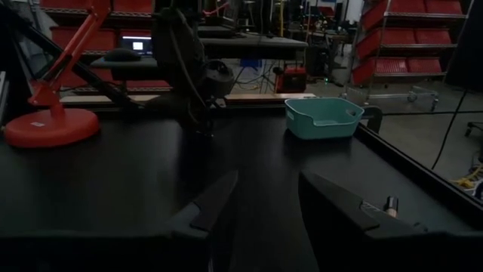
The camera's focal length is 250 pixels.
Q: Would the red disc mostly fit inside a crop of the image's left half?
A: yes
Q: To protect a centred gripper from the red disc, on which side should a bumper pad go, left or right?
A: left
